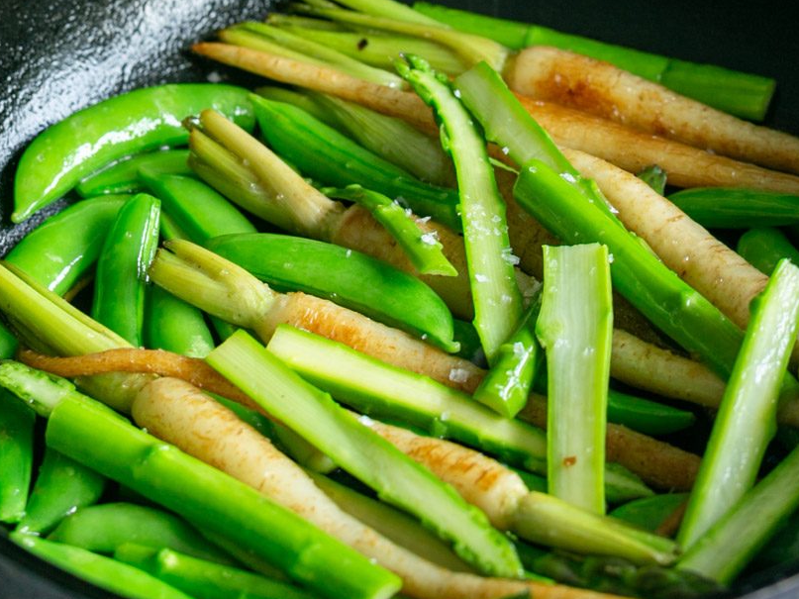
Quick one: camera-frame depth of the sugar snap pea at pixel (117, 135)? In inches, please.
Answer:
I'd estimate 24.1 inches.
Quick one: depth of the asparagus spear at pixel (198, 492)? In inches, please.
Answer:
I'd estimate 19.2 inches.
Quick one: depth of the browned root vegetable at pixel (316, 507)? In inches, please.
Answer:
I'd estimate 19.3 inches.
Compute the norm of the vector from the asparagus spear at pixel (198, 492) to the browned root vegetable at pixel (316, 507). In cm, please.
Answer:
Close to 2.5 centimeters.
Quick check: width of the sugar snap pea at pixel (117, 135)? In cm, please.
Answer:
The sugar snap pea at pixel (117, 135): about 1.6 centimeters.
